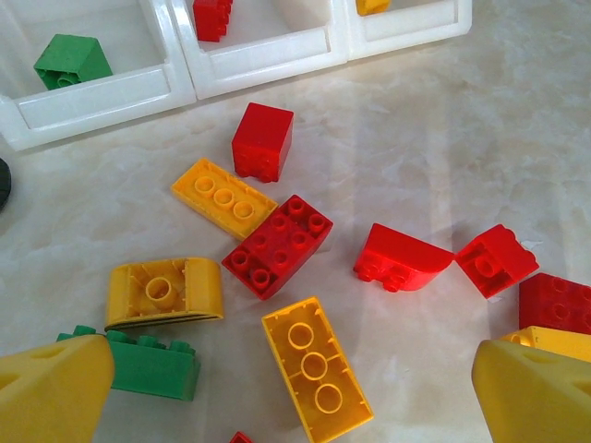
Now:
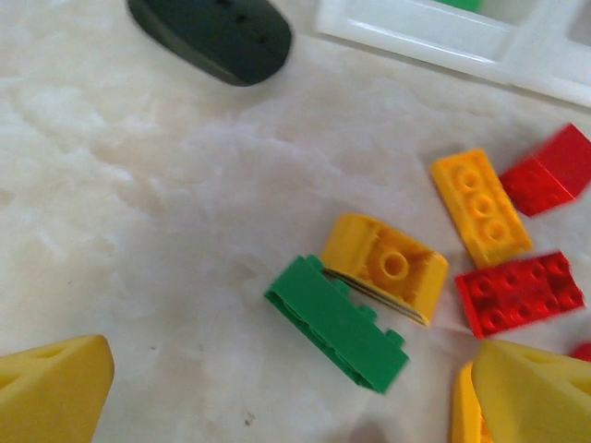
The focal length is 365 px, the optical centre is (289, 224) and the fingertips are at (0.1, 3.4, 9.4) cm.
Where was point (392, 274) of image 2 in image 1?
[160, 297]
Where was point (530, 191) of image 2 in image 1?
[252, 166]
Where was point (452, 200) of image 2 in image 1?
[199, 208]
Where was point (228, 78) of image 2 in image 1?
out of view
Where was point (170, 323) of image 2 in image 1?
out of view
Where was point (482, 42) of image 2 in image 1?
[153, 85]
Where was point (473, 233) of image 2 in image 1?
[225, 222]
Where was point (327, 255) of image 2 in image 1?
[107, 315]
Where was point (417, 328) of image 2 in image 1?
[219, 322]
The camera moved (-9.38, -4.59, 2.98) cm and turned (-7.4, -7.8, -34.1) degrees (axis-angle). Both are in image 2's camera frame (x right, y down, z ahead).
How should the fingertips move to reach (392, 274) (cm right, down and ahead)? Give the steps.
Match in image 1: (160, 297)
Lens distortion: small
Without the rotation = (160, 297) rotated by (7.4, 7.8, 34.1) degrees = (207, 183)
Parallax in x = 207 − 392 = -185 px
Pixels from centre = 207 − 289 = -82 px
Depth = (focal length × move right − pixels from centre × move ahead) / parallax = (365 × (-9.38) − (-82) × 2.98) / (-185) = (-3423.7 − (-244.36)) / (-185) = -3179.34 / (-185) = 17.2 cm
Right of the camera = (x − centre x) × depth / focal length = (392 − 289) × 17.2 / 365 = 4.9 cm
Down from the camera = (y − centre y) × depth / focal length = (274 − 224) × 17.2 / 365 = 2.4 cm
From the fingertips = (right, down, depth) − fingertips = (4.9, 2.4, 17.2) − (0.1, 3.4, 9.4) = (4.8, -1.0, 7.8) cm
Would closing now pinch that exact spot? no
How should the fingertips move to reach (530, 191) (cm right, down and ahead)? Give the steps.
Match in image 1: (252, 166)
Lens distortion: small
Without the rotation = (252, 166) rotated by (7.4, 7.8, 34.1) degrees = (353, 122)
Parallax in x = 353 − 530 = -177 px
Pixels from centre = 353 − 289 = 64 px
Depth = (focal length × move right − pixels from centre × move ahead) / parallax = (365 × (-9.38) − 64 × 2.98) / (-177) = (-3423.7 − 190.72) / (-177) = -3614.42 / (-177) = 20.4 cm
Right of the camera ≈ 13.7 cm
Down from the camera ≈ -1.9 cm
From the fingertips = (right, down, depth) − fingertips = (13.7, -1.9, 20.4) − (0.1, 3.4, 9.4) = (13.6, -5.3, 11.0) cm
Would closing now pinch that exact spot? no
